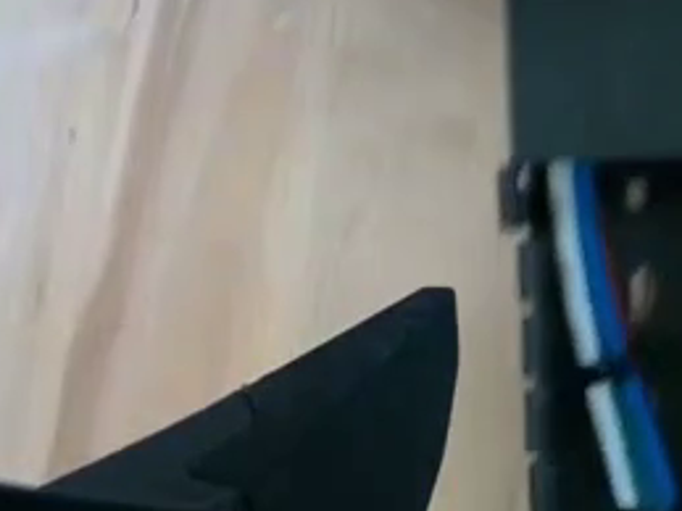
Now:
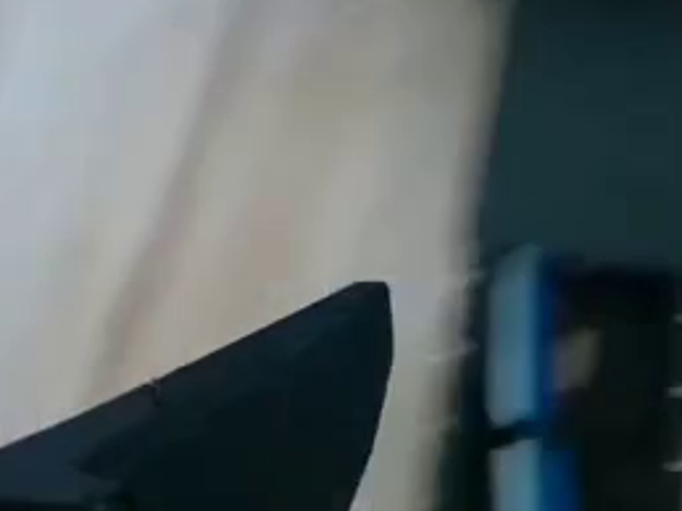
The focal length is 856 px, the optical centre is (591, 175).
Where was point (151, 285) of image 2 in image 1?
[116, 304]
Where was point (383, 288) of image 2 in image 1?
on the gripper
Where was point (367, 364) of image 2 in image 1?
on the gripper
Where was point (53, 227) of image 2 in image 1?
[13, 255]
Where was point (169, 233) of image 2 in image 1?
[129, 249]
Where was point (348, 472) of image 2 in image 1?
on the gripper
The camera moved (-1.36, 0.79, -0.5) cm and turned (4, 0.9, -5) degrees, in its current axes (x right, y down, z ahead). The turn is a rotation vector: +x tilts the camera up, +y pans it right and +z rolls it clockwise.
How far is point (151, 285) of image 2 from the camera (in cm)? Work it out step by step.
Same point in image 1: (116, 304)
Lens distortion: small
Without the rotation = (116, 304) rotated by (-4, -0.9, 5) degrees = (80, 324)
Disparity in x = 80 − 151 = -71 px
Pixels from centre = 80 − 591 = -511 px
Depth = (focal length × move right − pixels from centre × move ahead) / disparity = (856 × (-1.36) − (-511) × (-0.5)) / (-71) = (-1164.16 − 255.5) / (-71) = -1419.66 / (-71) = 20.0 cm
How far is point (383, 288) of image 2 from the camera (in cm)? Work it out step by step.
Same point in image 1: it moves with the camera, so can't triangulate
Depth ≈ 10.6 cm
